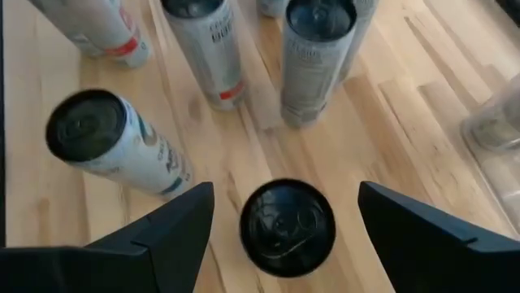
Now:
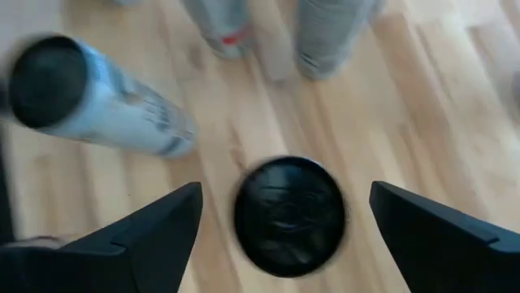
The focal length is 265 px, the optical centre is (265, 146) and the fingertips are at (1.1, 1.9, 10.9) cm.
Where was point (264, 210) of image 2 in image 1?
[266, 223]
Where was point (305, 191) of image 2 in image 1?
[300, 206]
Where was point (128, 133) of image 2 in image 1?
[144, 170]
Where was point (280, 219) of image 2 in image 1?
[280, 230]
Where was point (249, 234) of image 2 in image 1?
[254, 244]
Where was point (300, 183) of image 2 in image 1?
[296, 200]
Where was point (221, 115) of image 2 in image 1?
[216, 158]
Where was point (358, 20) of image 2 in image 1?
[331, 80]
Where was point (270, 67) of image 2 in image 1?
[260, 117]
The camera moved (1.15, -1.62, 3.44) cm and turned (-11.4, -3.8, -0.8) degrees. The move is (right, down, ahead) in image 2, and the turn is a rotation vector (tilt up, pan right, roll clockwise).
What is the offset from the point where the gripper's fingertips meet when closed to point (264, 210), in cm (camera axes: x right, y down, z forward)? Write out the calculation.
Same point in image 1: (266, 223)
Lens distortion: small
With the camera's turn undone = (266, 223) rotated by (11.4, 3.8, 0.8) degrees = (283, 168)
Parallax in y = 168 - 210 = -42 px
Pixels from centre = 168 - 146 = 22 px
Depth = (focal length × move down - pixels from centre × move ahead) / parallax = (265 × (-1.62) - 22 × 3.44) / (-42) = (-429.3 - 75.68) / (-42) = -504.98 / (-42) = 12.0 cm
Right of the camera = (x - centre x) × depth / focal length = (264 - 265) × 12.0 / 265 = 0.0 cm
Down from the camera = (y - centre y) × depth / focal length = (210 - 146) × 12.0 / 265 = 2.9 cm
From the fingertips = (right, down, depth) - fingertips = (0.0, 2.9, 12.0) - (1.1, 1.9, 10.9) = (-1.1, 1.0, 1.1) cm
Between the fingers? maybe
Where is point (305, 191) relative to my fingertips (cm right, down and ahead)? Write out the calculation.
Same point in image 1: (300, 206)
Lens distortion: small
With the camera's turn undone = (300, 206) rotated by (11.4, 3.8, 0.8) degrees = (317, 153)
Parallax in y = 153 - 191 = -38 px
Pixels from centre = 153 - 146 = 7 px
Depth = (focal length × move down - pixels from centre × move ahead) / parallax = (265 × (-1.62) - 7 × 3.44) / (-38) = (-429.3 - 24.08) / (-38) = -453.38 / (-38) = 11.9 cm
Right of the camera = (x - centre x) × depth / focal length = (305 - 265) × 11.9 / 265 = 1.8 cm
Down from the camera = (y - centre y) × depth / focal length = (191 - 146) × 11.9 / 265 = 2.0 cm
From the fingertips = (right, down, depth) - fingertips = (1.8, 2.0, 11.9) - (1.1, 1.9, 10.9) = (0.7, 0.1, 1.0) cm
Between the fingers? maybe
